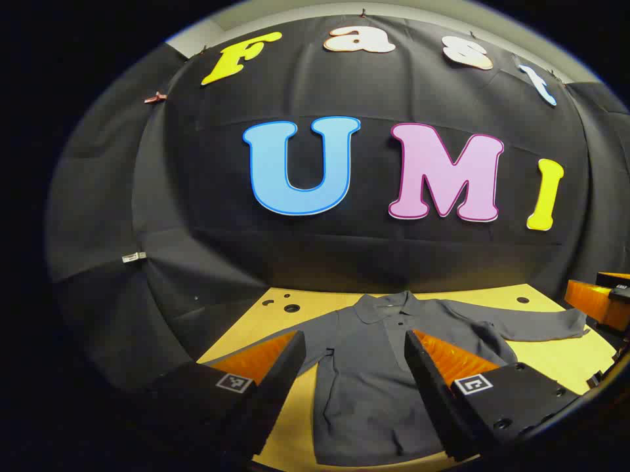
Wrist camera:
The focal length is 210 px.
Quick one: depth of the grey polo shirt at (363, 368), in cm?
33.7 centimetres.
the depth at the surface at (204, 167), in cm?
61.7 centimetres.
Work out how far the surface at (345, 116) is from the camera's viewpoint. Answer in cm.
47.6 centimetres.
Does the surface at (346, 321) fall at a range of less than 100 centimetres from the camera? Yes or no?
Yes.
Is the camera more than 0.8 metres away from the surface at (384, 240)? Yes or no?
No.
